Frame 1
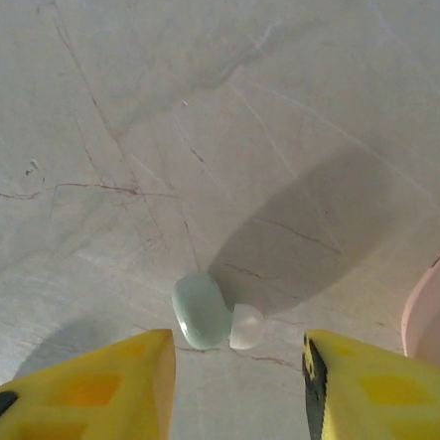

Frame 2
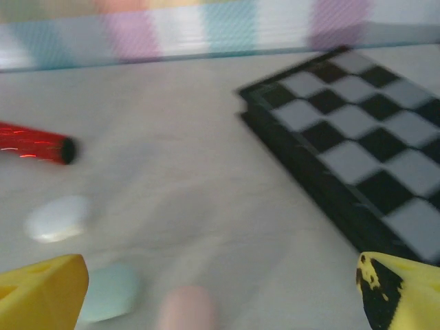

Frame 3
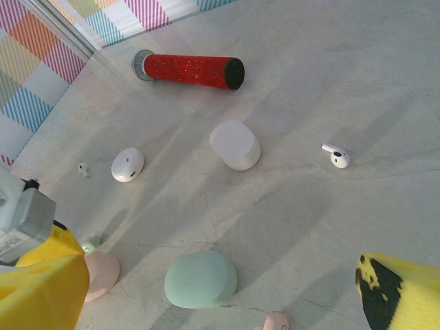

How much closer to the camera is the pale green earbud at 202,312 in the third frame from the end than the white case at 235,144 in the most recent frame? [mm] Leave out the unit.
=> 151
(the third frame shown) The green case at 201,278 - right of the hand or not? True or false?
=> False
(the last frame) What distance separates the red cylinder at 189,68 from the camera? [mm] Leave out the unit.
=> 370
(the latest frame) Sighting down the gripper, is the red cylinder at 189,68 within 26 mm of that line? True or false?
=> False
